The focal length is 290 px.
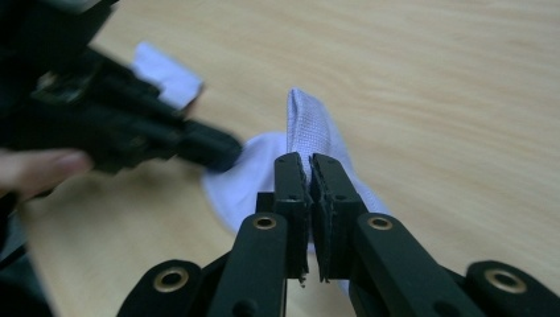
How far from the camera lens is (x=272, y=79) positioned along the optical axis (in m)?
0.258

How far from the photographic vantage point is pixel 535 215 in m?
0.147

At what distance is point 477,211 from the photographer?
0.153 metres

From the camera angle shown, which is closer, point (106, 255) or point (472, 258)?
point (472, 258)

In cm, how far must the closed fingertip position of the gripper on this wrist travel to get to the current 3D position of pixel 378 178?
8.3

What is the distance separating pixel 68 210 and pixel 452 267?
0.250m

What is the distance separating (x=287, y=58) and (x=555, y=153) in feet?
0.688

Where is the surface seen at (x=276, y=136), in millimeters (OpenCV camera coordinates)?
(-2, -16, 210)

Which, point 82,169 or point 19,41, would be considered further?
point 82,169

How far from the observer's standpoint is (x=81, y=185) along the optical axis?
0.730ft

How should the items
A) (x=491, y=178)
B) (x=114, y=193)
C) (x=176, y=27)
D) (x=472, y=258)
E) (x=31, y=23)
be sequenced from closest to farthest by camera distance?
(x=31, y=23)
(x=472, y=258)
(x=491, y=178)
(x=114, y=193)
(x=176, y=27)

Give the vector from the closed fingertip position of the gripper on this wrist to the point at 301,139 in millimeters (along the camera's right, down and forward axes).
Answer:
(2, -16, 34)

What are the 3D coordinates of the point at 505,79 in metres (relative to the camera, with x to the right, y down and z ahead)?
(0.164, -0.057, 0.207)

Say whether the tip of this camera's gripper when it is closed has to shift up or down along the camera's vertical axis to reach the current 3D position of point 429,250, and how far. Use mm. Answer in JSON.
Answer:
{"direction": "down", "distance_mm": 41}

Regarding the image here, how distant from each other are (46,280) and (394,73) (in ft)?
0.935

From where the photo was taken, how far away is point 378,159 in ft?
0.610

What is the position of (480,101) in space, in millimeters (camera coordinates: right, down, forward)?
(141, -40, 200)

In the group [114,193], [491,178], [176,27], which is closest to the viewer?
[491,178]

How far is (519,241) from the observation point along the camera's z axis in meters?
0.141

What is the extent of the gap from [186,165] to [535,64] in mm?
269

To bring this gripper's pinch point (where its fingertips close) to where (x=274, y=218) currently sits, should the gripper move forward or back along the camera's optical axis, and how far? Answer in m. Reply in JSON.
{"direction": "back", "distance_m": 0.042}

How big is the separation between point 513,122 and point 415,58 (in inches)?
3.55

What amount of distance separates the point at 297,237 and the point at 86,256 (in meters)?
0.171

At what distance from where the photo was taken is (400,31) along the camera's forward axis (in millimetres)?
268

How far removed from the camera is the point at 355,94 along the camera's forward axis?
22.7 cm

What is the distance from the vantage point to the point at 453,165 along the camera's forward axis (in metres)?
0.173

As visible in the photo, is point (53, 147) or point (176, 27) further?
point (176, 27)
